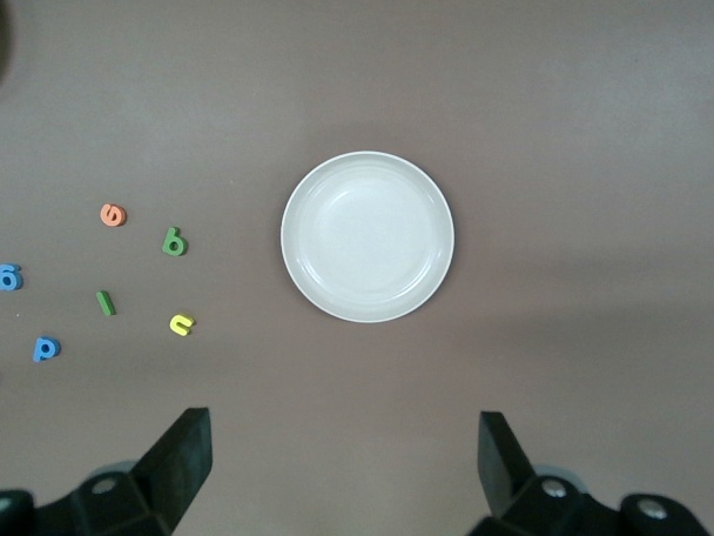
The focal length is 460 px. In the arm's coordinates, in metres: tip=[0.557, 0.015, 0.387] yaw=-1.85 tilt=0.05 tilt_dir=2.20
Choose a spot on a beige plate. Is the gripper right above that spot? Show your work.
Beige plate: at (368, 238)
Where the gripper would land: (376, 256)
Gap right in the picture ~ -0.009 m
Gap up in the picture ~ 0.021 m
Picture right, in the arm's axes = (cos(yaw), sin(yaw)) = (cos(-1.85), sin(-1.85)) = (-0.276, -0.961)
Picture up, in the arm's axes = (-sin(yaw), cos(yaw)) = (0.961, -0.276)
Move = gap right * picture right + gap up * picture up = -0.009 * (-0.276, -0.961) + 0.021 * (0.961, -0.276) = (0.023, 0.003) m
New position = tip + move = (0.557, 0.015) + (0.023, 0.003) = (0.580, 0.018) m
Length of the move = sqrt(0.023**2 + 0.003**2) = 0.023 m
Lined up (within 0.02 m)? 0.023 >= 0.02, so no
